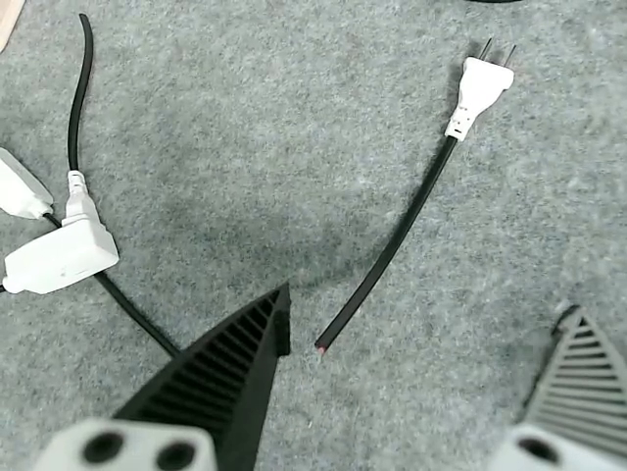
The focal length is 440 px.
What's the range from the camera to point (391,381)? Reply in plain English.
Around 0.200 m.
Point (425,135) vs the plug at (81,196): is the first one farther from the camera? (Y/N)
N
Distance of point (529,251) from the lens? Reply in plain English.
Roughly 0.197 m from the viewpoint.
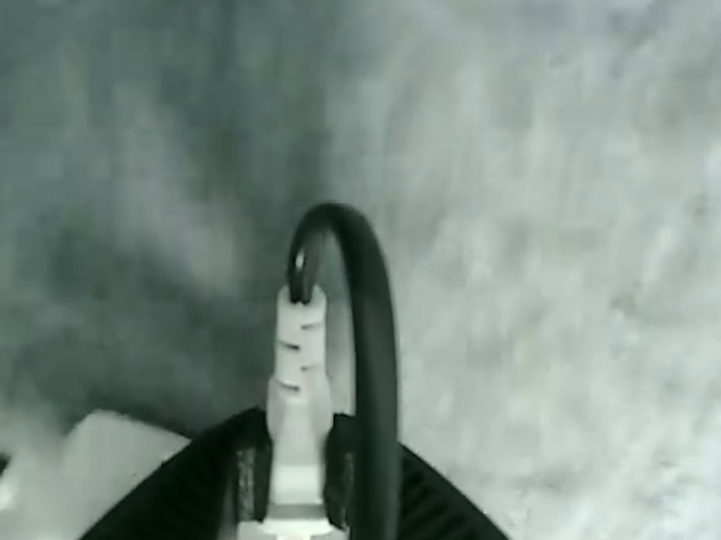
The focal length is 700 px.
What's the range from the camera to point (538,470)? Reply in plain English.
Around 0.143 m.
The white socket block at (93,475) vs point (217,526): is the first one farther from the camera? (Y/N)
Y
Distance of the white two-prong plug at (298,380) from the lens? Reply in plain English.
Roughly 0.110 m from the viewpoint.
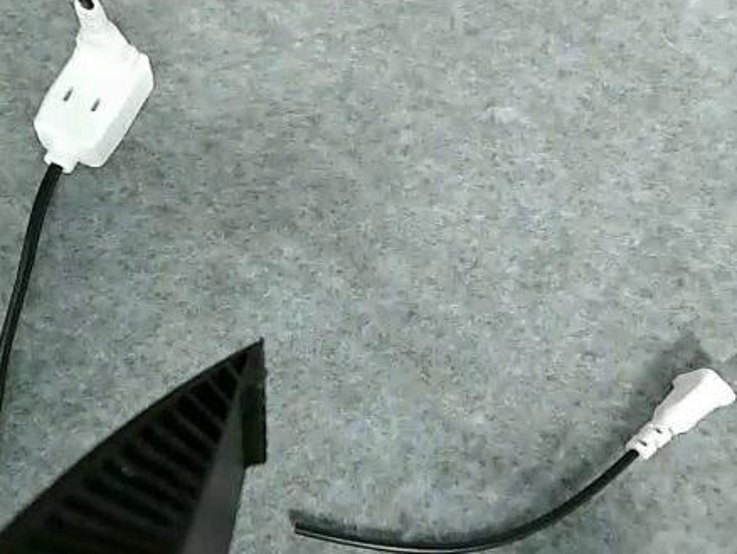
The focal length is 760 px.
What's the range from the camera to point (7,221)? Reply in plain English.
Around 0.279 m.
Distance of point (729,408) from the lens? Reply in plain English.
Roughly 0.294 m from the viewpoint.
